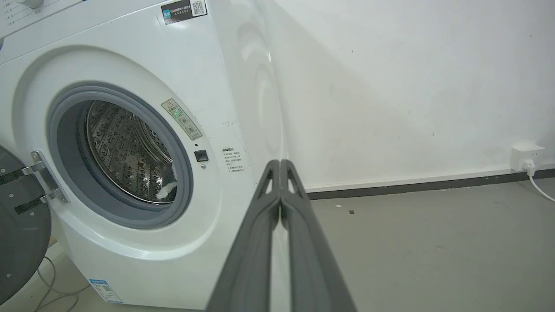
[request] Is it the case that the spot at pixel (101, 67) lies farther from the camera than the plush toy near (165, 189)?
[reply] no
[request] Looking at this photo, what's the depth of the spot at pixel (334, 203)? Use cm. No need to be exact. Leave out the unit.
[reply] 95
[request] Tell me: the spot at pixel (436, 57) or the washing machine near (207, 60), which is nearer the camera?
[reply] washing machine near (207, 60)
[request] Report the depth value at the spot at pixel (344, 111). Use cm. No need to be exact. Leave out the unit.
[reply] 82
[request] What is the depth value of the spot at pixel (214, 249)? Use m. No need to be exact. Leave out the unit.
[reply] 0.47
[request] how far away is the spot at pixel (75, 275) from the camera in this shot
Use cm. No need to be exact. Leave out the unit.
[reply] 83
